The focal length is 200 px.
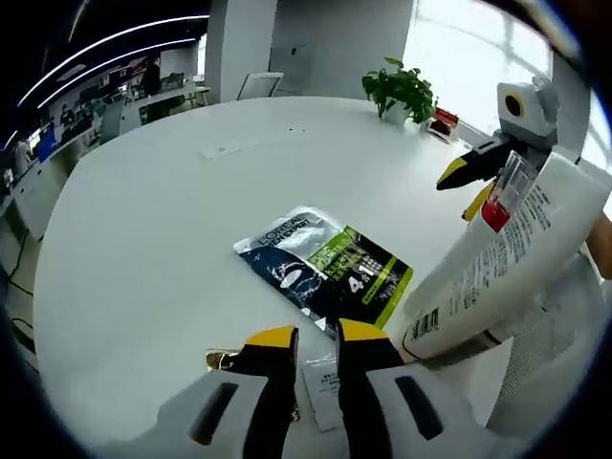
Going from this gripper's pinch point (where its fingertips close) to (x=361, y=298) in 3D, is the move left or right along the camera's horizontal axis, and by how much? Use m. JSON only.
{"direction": "right", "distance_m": 0.050}

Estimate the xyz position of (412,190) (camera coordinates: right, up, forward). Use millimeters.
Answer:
(192, 72, 343)

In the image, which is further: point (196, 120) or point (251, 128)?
point (196, 120)

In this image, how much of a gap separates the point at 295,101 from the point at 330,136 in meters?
0.536

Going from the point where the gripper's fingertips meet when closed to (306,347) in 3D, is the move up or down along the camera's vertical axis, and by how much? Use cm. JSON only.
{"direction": "down", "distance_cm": 4.2}

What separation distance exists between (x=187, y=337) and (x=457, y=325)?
18.7 cm

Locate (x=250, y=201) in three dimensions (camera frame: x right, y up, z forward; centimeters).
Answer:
(-8.0, 3.6, 25.5)

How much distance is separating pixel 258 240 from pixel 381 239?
0.473ft

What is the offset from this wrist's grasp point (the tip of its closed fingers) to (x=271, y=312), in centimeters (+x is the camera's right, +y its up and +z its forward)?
(-3.1, -1.9, 3.3)

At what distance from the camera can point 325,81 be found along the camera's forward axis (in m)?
2.287

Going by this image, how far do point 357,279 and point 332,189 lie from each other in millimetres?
156

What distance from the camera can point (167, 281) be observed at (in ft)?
0.512

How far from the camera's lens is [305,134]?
1.541 feet

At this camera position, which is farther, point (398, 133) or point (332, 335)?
point (398, 133)

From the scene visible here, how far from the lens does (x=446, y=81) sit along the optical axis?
1382 millimetres

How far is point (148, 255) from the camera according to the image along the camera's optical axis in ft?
0.557

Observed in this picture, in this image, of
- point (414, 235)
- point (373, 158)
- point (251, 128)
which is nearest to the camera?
point (414, 235)

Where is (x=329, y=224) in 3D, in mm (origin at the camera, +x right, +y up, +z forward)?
(22, 6, 241)

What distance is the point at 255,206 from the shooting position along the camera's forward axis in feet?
0.820

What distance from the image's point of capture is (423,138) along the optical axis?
29.38 inches

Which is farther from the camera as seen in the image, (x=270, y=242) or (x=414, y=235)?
(x=414, y=235)

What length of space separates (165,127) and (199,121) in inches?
5.16

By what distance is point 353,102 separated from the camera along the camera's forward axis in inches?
44.28

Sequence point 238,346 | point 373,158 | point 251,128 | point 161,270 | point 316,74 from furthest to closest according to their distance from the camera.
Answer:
point 316,74 > point 251,128 > point 373,158 > point 161,270 > point 238,346

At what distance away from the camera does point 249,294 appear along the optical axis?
6.52 inches

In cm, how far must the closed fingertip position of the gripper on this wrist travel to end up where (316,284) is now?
5.5

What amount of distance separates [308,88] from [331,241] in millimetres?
3115
